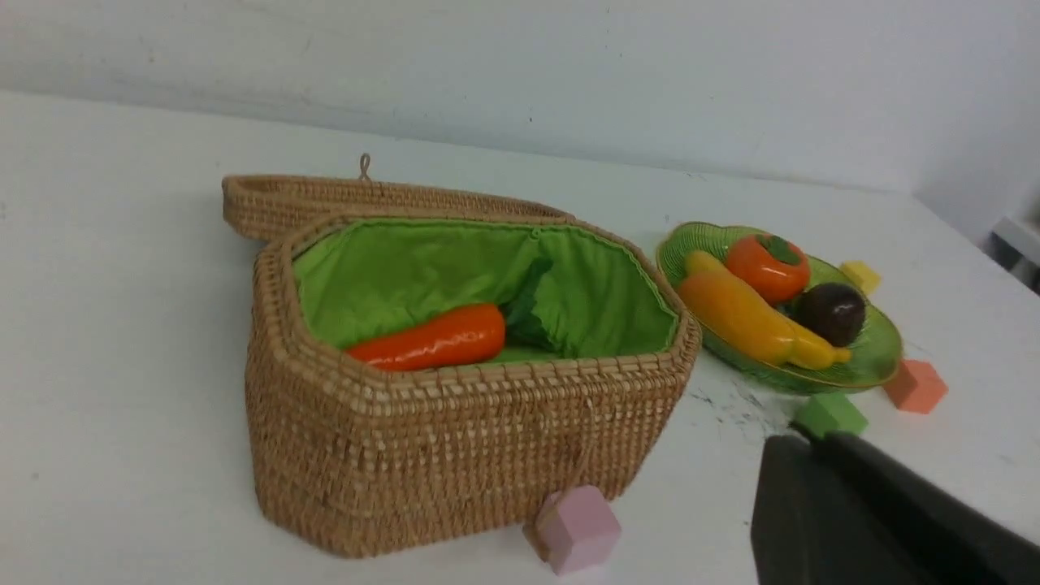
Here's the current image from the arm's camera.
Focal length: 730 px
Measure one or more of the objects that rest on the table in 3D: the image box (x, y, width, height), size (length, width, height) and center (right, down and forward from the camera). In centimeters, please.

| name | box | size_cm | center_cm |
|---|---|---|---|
| pink block | [539, 485, 82, 90] | [3.8, 3.8, 3.7] | [3.4, 15.2, 45.4] |

